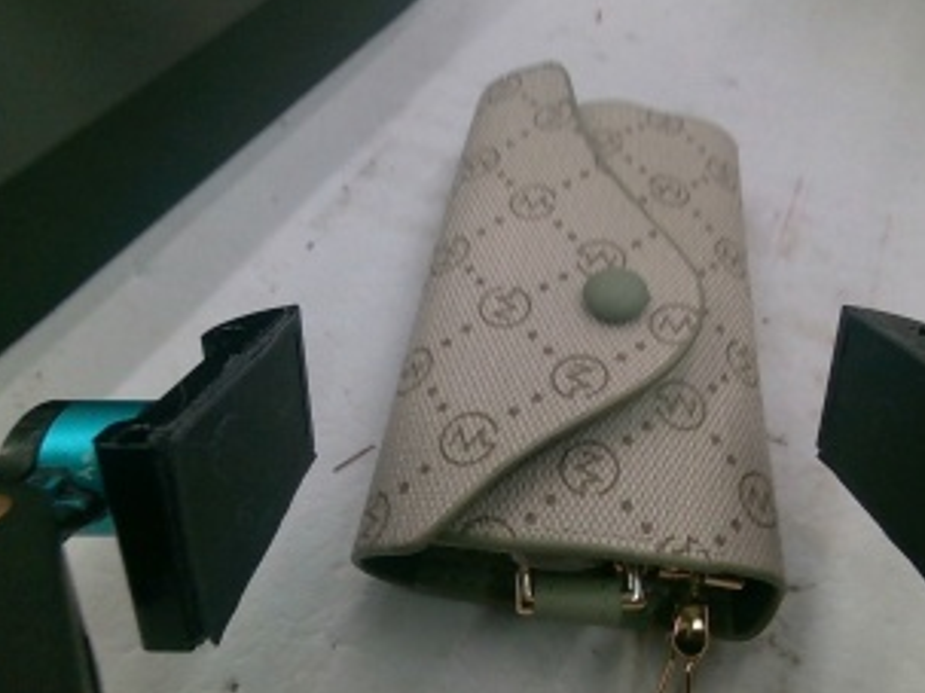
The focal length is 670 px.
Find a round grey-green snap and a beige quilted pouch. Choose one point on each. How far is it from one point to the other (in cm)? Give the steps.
Round grey-green snap: pixel (618, 297), depth ≈ 10.7 cm
Beige quilted pouch: pixel (572, 496), depth ≈ 9.4 cm
Difference in the image plane ≈ 3.0 cm
Depth difference = 10.7 − 9.4 = 1.3 cm
Straight-line distance = √(difference in the image plane² + depth difference²) = √(3.0² + 1.3²) = 3.3 cm
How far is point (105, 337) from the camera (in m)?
0.133
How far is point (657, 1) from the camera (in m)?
0.216
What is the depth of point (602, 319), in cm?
10.6
